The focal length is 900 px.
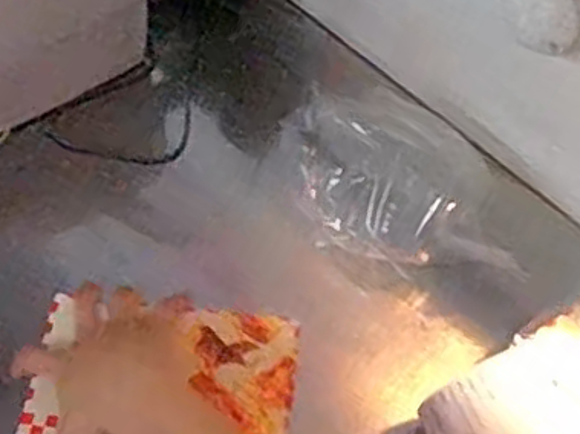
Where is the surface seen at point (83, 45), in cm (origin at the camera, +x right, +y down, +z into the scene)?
(-17.7, -14.7, 77.1)

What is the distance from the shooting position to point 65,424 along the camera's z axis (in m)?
0.55

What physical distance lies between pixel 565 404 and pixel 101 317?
0.30m

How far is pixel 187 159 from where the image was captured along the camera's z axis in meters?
0.87

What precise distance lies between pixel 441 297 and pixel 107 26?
36.4cm

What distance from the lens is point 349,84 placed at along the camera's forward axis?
75.4 cm

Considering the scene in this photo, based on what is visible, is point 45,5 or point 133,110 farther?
point 133,110

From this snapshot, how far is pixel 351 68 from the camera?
751 millimetres

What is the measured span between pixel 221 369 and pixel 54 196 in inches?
12.47

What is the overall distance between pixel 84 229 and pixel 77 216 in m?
0.02

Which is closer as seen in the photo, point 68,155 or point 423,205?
point 423,205

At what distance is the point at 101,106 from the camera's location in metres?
0.82

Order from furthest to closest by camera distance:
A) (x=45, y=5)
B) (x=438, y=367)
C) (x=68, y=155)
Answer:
(x=68, y=155) > (x=45, y=5) > (x=438, y=367)

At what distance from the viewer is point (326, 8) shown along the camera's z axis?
2.434 feet

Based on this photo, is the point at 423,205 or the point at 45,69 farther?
the point at 45,69

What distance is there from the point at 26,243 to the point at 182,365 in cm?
30.4

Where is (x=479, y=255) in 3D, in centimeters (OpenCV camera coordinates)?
(13.8, 2.9, 65.8)

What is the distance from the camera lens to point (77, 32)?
2.494 feet

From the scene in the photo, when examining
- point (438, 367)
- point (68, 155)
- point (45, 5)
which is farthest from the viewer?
point (68, 155)

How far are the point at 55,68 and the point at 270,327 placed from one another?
317 mm

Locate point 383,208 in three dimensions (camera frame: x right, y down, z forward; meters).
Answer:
(0.071, -0.006, 0.690)

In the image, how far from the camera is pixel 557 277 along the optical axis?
0.66 m

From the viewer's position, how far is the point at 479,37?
711 millimetres
